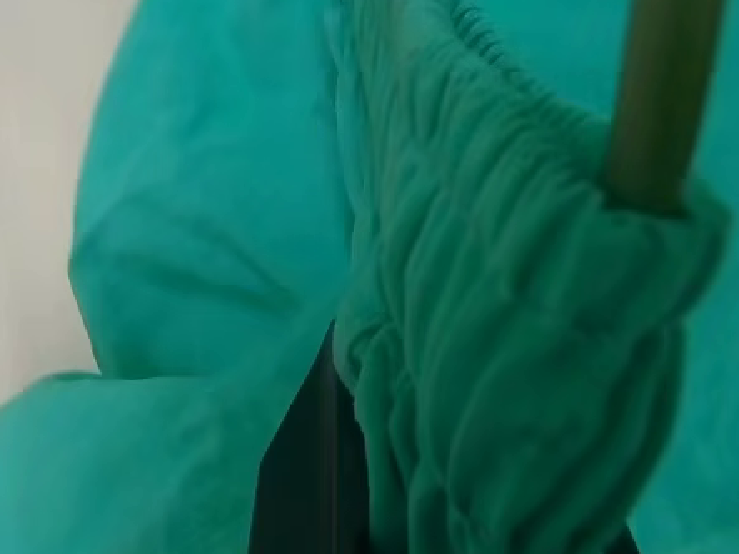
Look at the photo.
whats closer to the camera pixel (397, 342) or pixel (724, 541)
Answer in a sentence.
Answer:
I'd say pixel (397, 342).
please estimate depth for pixel (311, 454)
Roughly is fine. Answer in a sentence.
Answer:
It's 64 millimetres away.
What is the Euclidean distance between pixel (683, 25) and pixel (361, 366)? Roughly is fine. Tell me briefly.
Answer:
Best guess: 47 millimetres.
How far does pixel (5, 219) lie from the point of view of this shot? Roughly is fine. Tell me briefly.
Answer:
About 252 millimetres from the camera.
